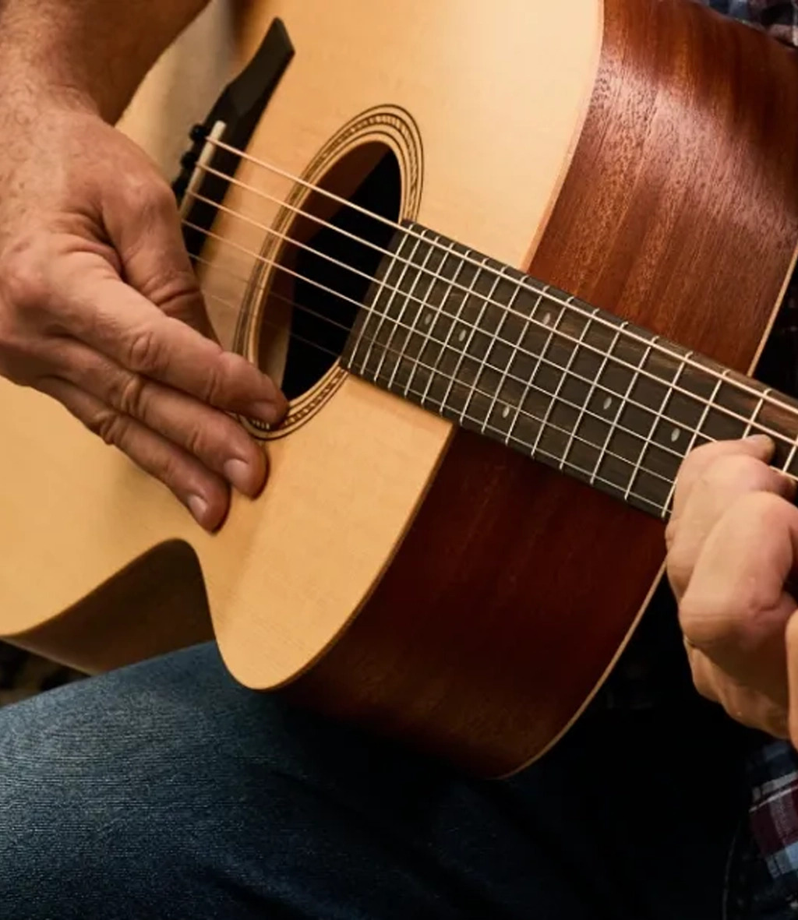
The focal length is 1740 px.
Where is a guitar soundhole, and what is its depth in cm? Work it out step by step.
Position in the image: (328, 266)
Edge pixels: (284, 391), (377, 142)
Size in the image = √((377 − 284)² + (391 − 142)²) = 266 px
True size ≈ 9.9 cm
Distance = focal length × true size / size in the image = 1740 × 9.9 / 266 = 64.8 cm
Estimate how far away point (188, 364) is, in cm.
59.3
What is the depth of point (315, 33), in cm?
65.2
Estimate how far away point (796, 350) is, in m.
0.568
